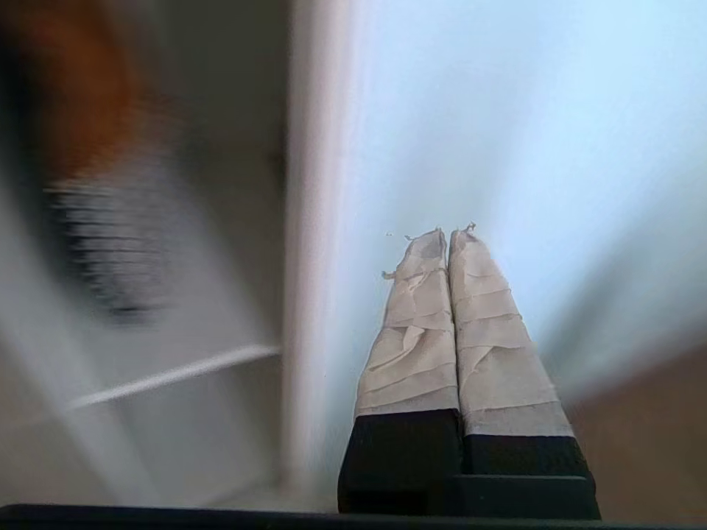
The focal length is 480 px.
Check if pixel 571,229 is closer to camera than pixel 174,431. yes
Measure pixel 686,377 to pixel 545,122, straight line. about 126.2 cm
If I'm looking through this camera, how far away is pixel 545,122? about 44.2 cm
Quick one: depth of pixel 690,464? about 118.5 cm
